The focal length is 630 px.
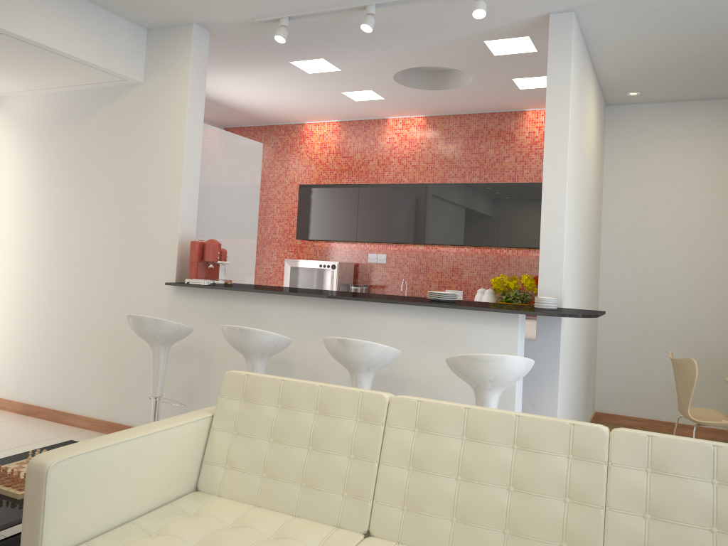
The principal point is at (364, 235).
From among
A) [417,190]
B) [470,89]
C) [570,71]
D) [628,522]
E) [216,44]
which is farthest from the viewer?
[417,190]

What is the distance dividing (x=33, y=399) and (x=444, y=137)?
15.9 ft

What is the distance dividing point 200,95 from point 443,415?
138 inches

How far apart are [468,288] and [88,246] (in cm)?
387

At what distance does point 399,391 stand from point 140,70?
3190 millimetres

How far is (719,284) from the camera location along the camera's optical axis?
19.3ft

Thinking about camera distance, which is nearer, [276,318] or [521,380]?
[521,380]

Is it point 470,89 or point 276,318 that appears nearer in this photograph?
point 276,318

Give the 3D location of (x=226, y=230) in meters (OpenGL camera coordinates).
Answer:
(-1.20, 0.04, -5.51)

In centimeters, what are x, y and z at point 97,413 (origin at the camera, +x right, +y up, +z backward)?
(-210, -140, -496)

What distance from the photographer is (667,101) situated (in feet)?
20.3

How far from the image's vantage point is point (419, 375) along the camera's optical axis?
151 inches

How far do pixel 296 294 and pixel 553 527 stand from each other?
7.91 feet

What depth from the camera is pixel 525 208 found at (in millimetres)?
6363

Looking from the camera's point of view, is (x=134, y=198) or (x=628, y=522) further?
(x=134, y=198)

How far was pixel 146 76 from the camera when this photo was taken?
16.3 ft

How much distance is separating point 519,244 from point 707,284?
5.76 ft

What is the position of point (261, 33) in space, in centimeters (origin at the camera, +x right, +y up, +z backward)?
(-80, 159, -495)

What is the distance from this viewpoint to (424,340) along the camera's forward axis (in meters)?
3.83

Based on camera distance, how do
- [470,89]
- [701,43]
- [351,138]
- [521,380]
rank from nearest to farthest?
[521,380] < [701,43] < [470,89] < [351,138]

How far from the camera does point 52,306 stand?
5.26 meters

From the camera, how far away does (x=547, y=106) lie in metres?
4.23

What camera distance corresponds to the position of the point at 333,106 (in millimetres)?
7133
